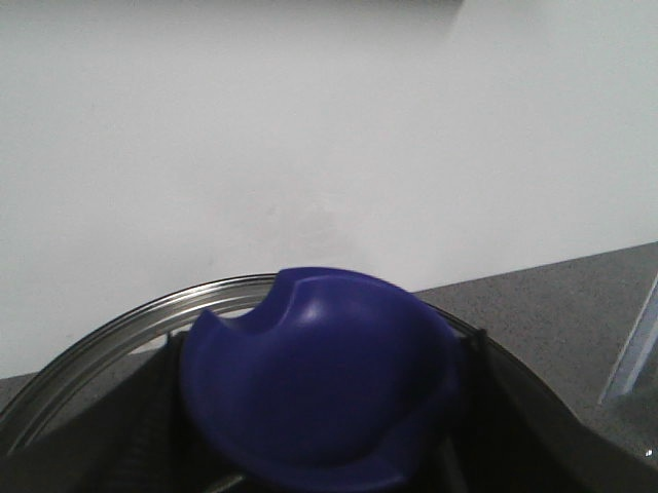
**Please determine whether pixel 323,441 is closer to the camera than pixel 340,175.**
yep

**Tell me the distance from the viewpoint to pixel 435,277. [inches]**
I'd say 19.1 inches.

**pixel 524,475 vs pixel 415,166, which is further away**
Pixel 415,166, it's more distant.

**Guess how far pixel 246,318 is from the lens. [inches]**
Its depth is about 4.8 inches.

